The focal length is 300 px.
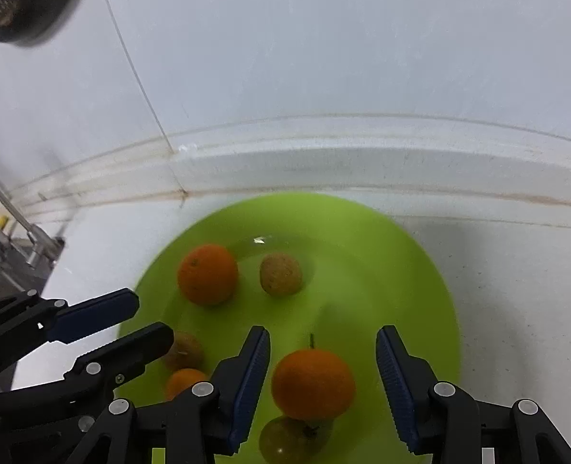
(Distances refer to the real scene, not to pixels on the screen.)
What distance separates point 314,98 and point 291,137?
0.039 metres

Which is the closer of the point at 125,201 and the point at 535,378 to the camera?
the point at 535,378

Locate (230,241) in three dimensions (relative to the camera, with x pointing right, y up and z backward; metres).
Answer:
(-0.041, -0.007, -0.217)

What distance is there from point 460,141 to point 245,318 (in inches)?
7.87

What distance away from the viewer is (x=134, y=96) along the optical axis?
222 millimetres

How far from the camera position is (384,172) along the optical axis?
221 millimetres

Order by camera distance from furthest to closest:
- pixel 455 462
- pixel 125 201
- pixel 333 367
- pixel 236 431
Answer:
pixel 125 201 > pixel 333 367 > pixel 236 431 > pixel 455 462

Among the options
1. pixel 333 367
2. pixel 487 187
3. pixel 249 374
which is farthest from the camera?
pixel 487 187

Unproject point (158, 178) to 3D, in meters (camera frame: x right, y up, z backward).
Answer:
(-0.132, 0.056, -0.282)

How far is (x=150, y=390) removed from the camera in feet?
0.508

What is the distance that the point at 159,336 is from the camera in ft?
0.417

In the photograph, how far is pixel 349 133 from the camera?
0.213 m

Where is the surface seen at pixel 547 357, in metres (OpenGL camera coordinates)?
(0.162, -0.076, -0.117)

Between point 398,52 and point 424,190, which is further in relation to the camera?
point 424,190

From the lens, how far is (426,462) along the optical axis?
106mm

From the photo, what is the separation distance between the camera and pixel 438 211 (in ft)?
0.683

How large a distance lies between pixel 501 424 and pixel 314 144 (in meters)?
0.211

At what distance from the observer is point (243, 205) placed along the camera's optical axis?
0.743ft

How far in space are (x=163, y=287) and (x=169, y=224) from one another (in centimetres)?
8.6

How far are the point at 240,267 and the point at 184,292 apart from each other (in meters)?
0.045

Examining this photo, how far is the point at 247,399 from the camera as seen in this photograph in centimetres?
7.7

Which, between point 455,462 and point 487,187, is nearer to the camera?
point 455,462

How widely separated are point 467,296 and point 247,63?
219 millimetres
